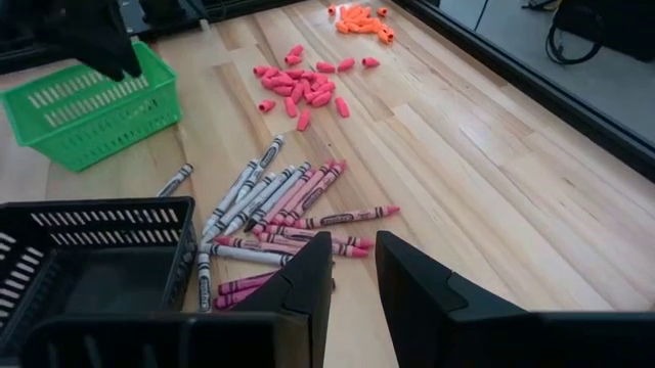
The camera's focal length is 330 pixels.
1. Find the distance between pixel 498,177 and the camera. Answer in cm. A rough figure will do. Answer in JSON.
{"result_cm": 32}
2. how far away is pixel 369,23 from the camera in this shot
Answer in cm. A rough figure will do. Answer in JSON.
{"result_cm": 50}
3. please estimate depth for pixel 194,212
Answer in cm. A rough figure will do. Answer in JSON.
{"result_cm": 31}
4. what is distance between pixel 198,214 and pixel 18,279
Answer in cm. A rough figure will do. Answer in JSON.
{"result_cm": 14}
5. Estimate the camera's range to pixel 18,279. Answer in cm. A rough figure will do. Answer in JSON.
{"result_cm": 25}
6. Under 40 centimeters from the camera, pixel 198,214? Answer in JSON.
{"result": true}
